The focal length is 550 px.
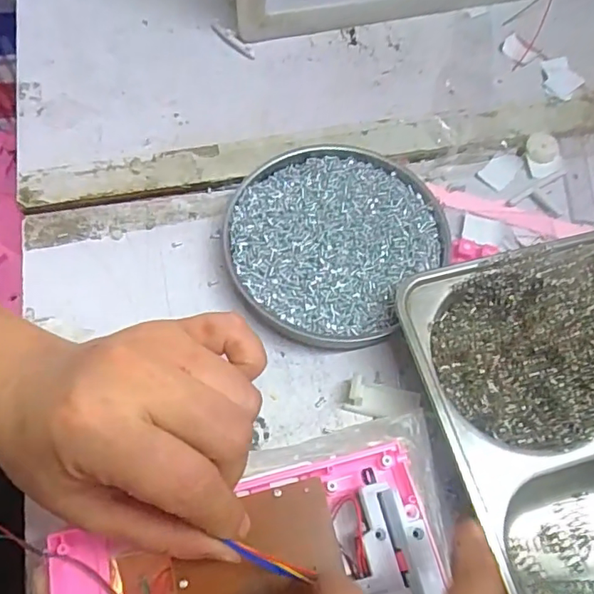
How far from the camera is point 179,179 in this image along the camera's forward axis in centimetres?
36.5

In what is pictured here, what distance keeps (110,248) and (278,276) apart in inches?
4.49

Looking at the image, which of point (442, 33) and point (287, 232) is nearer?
point (287, 232)

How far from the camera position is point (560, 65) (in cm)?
43.0

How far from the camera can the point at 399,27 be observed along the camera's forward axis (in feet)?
1.463

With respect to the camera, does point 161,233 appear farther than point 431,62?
No

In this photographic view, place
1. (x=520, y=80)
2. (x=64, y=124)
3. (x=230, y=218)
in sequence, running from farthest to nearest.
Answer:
(x=520, y=80) → (x=64, y=124) → (x=230, y=218)

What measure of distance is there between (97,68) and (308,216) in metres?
0.207

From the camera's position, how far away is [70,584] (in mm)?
235

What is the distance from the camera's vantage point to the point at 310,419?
308 mm

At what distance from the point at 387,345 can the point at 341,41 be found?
10.15 inches

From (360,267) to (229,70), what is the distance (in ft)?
0.635

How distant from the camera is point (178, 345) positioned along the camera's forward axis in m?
0.215

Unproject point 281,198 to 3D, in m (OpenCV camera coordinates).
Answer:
(-0.010, -0.062, 0.343)

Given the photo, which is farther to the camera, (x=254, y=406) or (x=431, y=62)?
(x=431, y=62)

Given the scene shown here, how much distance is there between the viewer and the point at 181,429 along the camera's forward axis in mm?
186

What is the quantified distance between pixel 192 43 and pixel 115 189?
151 millimetres

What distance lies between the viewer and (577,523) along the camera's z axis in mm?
285

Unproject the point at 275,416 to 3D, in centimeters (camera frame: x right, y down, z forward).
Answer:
(-1.2, 6.7, 30.8)

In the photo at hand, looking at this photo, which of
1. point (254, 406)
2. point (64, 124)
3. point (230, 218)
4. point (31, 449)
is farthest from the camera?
point (64, 124)

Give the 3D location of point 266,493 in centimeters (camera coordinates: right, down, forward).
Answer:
(-1.4, 9.0, 25.0)

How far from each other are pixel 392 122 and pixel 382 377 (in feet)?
0.634

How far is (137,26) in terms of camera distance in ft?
1.415
